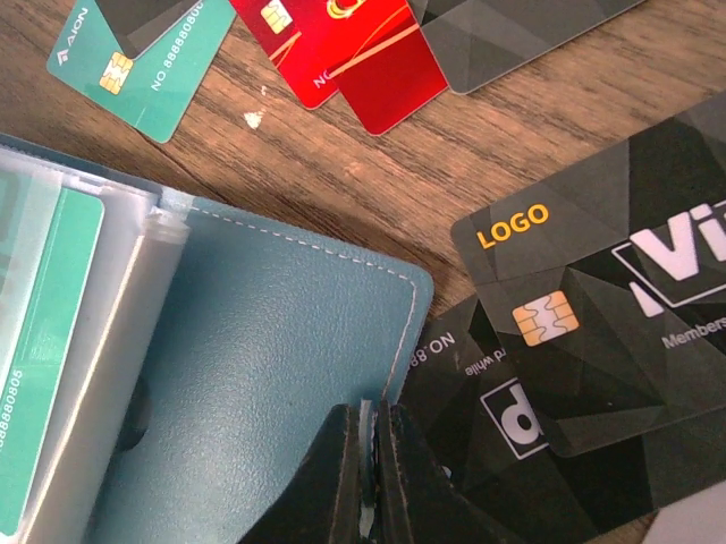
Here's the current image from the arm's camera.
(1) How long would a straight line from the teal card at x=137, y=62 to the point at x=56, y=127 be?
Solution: approximately 34 millimetres
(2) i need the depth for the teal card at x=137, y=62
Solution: approximately 125 millimetres
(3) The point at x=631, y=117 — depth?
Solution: approximately 90 millimetres
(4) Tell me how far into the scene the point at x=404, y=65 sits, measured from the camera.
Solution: approximately 102 millimetres
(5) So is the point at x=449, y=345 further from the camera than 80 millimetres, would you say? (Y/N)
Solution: Y
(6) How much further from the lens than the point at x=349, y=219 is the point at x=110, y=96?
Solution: approximately 21 millimetres
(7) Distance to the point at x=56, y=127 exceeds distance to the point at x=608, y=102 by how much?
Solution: approximately 43 millimetres
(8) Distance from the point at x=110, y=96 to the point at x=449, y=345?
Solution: approximately 118 millimetres
